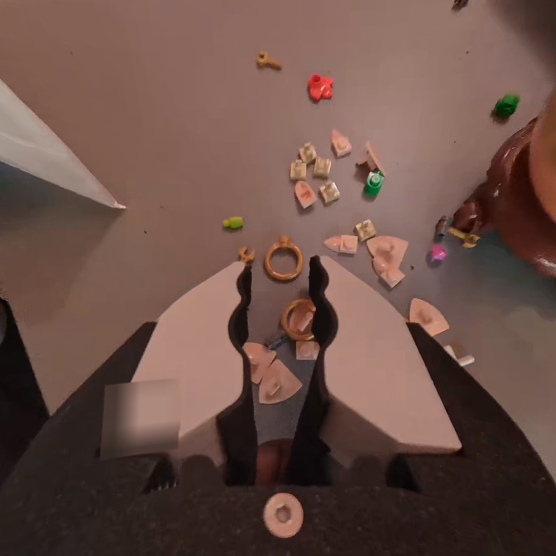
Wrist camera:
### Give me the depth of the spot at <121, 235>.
166 millimeters

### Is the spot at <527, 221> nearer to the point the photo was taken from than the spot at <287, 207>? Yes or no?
Yes

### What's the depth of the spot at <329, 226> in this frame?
163 millimeters

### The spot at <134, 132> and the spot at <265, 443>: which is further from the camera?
The spot at <134, 132>

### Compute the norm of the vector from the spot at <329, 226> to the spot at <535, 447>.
131 millimeters

